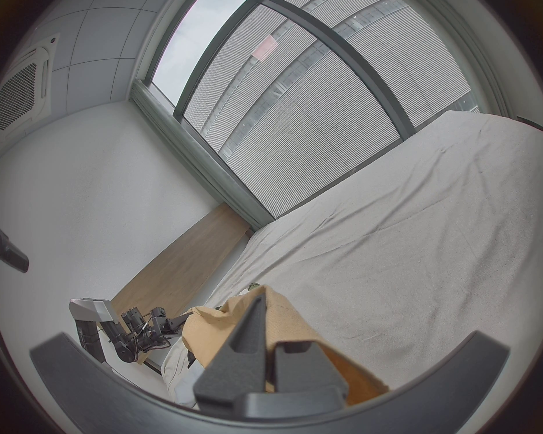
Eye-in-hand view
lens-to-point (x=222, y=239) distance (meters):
1.31
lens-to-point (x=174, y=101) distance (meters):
1.27
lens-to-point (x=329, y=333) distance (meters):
0.28
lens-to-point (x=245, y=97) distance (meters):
1.06
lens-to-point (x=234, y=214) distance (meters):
1.55
